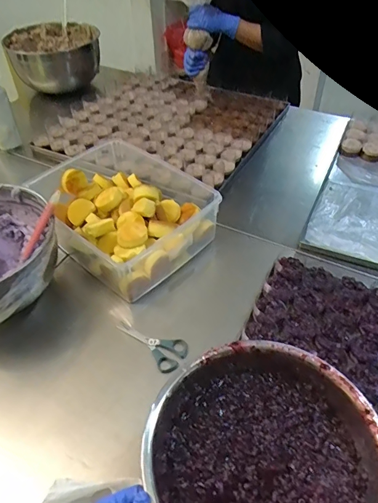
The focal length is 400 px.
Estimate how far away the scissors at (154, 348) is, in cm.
74.4
